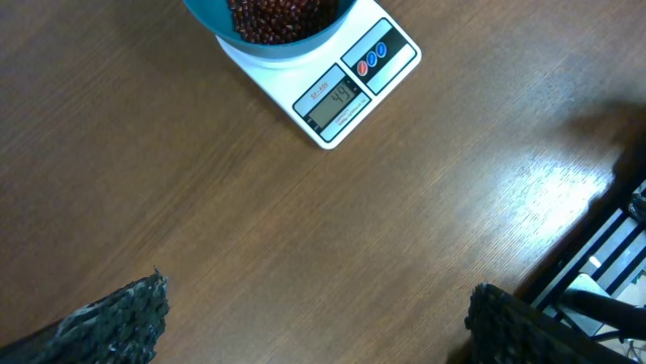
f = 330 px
In its own frame, the gripper should go toward the white scale near 328,85 by 0.5 cm right and 1.1 cm up.
